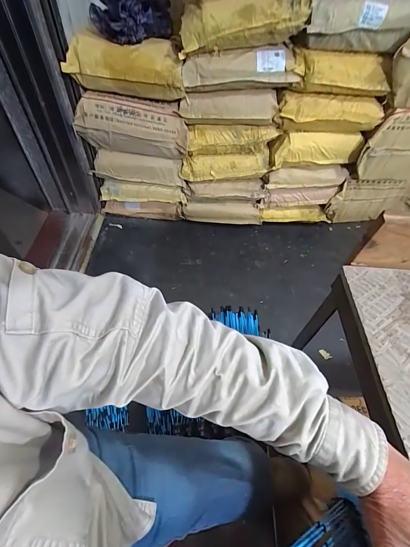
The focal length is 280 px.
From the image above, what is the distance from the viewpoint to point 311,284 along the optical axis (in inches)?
53.45

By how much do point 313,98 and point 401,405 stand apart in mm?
1166

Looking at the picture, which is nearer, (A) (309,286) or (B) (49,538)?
(B) (49,538)

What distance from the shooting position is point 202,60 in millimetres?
1008

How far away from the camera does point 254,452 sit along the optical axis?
1.557ft

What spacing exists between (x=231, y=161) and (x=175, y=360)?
1.22m

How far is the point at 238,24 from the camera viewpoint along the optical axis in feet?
3.02

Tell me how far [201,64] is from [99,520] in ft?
4.23

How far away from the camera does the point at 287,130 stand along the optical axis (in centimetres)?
117.5

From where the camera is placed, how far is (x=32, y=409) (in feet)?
0.61

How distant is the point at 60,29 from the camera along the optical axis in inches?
34.46

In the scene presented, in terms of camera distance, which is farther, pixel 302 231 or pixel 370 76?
pixel 302 231

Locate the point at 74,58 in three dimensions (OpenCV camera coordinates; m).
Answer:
(-0.463, -0.761, 0.991)

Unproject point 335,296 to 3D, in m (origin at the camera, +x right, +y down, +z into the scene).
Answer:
(0.213, 0.037, 0.458)

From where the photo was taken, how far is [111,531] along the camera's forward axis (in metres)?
0.32

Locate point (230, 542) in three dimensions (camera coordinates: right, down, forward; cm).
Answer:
(6.8, 72.1, 74.9)

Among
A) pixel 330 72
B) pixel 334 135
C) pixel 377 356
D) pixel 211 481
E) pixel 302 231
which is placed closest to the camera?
pixel 377 356

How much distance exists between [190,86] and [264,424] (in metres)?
1.19

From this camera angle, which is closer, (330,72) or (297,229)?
(330,72)

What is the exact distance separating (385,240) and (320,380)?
0.25 meters

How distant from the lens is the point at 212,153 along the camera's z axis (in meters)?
1.27

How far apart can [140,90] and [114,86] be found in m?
0.10

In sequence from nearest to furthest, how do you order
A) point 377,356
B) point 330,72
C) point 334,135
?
1. point 377,356
2. point 330,72
3. point 334,135
